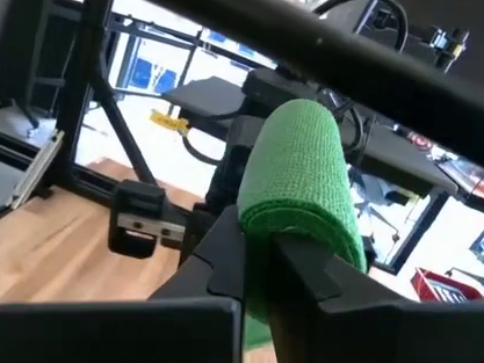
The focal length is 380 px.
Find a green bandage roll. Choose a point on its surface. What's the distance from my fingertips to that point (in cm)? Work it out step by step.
Where the fingertips would meet: pixel (254, 223), depth ≈ 10.9 cm
Green bandage roll: pixel (295, 200), depth ≈ 8.7 cm
Forward = object depth - fingertip depth = 8.7 - 10.9 = -2.2 cm
Right of the fingertips ≈ 0.7 cm
Down from the fingertips ≈ -0.9 cm
Total distance = sqrt(forward^2 + right^2 + down^2) = sqrt((-2.2)^2 + 0.7^2 + (-0.9)^2) = 2.5 cm
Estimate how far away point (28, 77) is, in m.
2.64
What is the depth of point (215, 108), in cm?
104.7
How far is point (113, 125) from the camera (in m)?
0.65
